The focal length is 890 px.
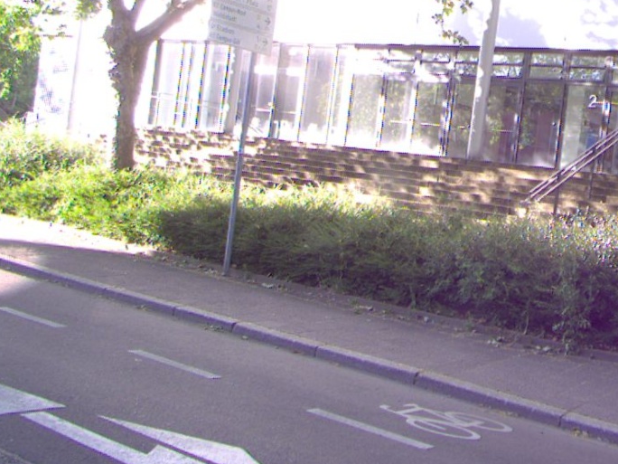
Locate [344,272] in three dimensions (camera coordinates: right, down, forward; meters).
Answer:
(0.46, 0.47, 10.87)

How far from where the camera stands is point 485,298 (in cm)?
901

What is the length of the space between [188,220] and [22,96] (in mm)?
47355

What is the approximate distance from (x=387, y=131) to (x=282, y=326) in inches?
808

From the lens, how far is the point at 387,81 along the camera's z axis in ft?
89.0

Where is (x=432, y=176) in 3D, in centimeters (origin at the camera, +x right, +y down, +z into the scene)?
(269, -116, 1936)

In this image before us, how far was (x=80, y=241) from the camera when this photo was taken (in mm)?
13890

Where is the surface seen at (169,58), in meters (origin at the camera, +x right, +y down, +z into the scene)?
(-5.03, -6.25, 34.88)

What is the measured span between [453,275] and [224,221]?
4.06 m

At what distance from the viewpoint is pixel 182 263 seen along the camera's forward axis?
1262cm

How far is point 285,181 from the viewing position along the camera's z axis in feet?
69.1

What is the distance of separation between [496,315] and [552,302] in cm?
67

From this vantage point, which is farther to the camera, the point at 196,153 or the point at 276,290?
the point at 196,153

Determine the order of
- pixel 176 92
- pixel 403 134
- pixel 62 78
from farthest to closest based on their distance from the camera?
pixel 62 78 → pixel 176 92 → pixel 403 134

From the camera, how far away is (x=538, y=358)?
8362mm

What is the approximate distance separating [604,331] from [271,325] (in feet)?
11.1

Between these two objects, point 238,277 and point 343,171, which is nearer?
point 238,277

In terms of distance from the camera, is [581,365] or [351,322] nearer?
[581,365]

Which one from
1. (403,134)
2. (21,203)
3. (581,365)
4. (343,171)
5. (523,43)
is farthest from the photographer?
(403,134)

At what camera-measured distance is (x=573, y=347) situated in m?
8.52

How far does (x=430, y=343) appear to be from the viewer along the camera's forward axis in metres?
8.77

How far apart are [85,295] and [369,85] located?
63.5ft

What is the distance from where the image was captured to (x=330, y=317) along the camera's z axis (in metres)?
9.72
